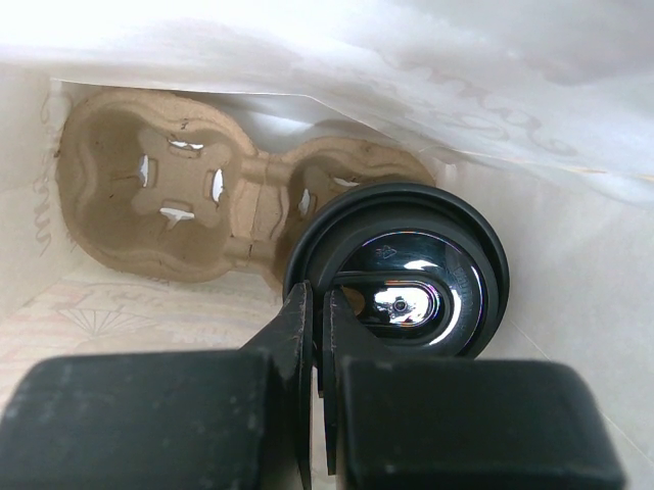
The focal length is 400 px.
estimated depth of the takeout coffee at (414, 273) ... 14.4 centimeters
distance between the takeout coffee at (414, 273) and the brown pulp carrier at (165, 194) ... 18.8 centimeters
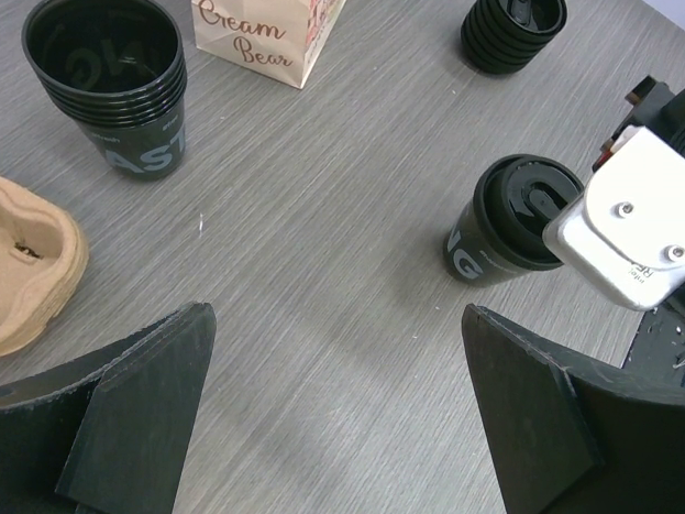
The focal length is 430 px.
estimated depth of the spot at (158, 138) ... 31.2 centimeters
distance between the white bracket at (627, 226) and the spot at (107, 192) ... 36.6 centimeters
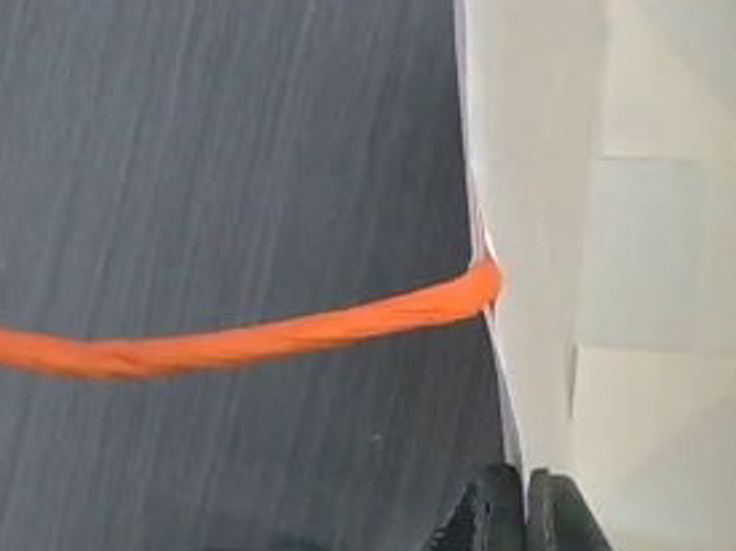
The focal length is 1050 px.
estimated depth of the spot at (351, 220) ... 40.0 centimeters
distance between the spot at (161, 129) and the spot at (167, 119) ... 0.4 centimeters
